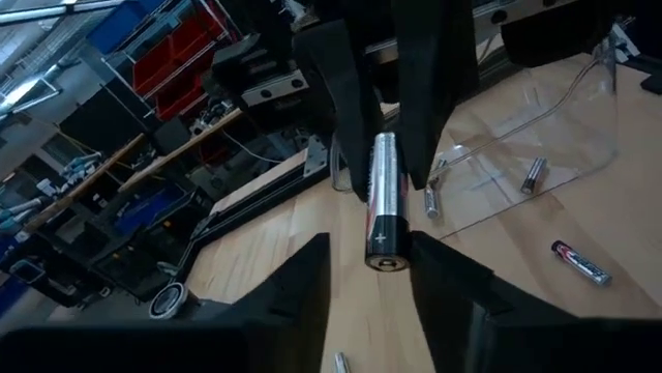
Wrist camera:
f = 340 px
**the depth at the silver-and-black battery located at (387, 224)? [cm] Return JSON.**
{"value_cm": 10.1}

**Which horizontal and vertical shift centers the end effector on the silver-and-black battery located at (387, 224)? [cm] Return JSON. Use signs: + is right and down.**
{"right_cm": 0.6, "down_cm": -1.1}

